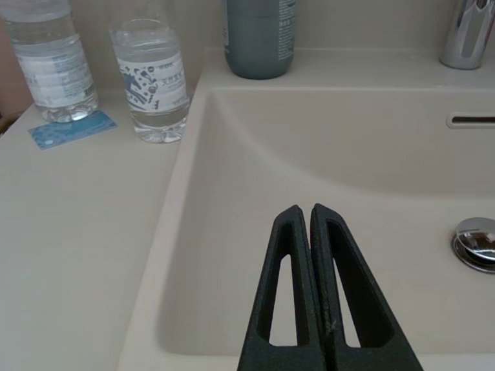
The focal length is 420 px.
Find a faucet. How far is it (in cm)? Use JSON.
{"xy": [468, 57], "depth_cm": 48.0}
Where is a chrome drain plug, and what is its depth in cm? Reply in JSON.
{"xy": [488, 244], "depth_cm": 42.8}
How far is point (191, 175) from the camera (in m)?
0.317
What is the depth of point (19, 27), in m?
0.425
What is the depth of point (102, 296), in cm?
31.5
